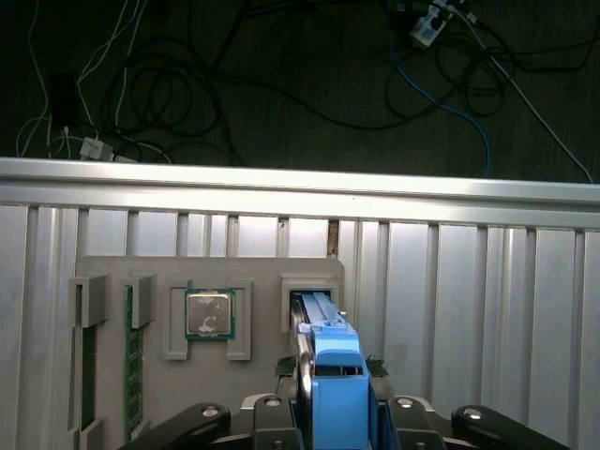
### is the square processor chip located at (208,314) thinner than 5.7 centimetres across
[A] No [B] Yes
[B] Yes

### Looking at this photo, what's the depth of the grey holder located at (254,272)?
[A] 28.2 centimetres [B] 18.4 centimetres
[A] 28.2 centimetres

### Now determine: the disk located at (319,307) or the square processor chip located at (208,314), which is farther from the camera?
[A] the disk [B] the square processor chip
[B] the square processor chip

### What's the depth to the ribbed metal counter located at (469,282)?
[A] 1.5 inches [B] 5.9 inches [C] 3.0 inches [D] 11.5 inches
[D] 11.5 inches

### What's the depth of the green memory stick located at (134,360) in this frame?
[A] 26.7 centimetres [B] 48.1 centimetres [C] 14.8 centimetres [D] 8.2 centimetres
[A] 26.7 centimetres

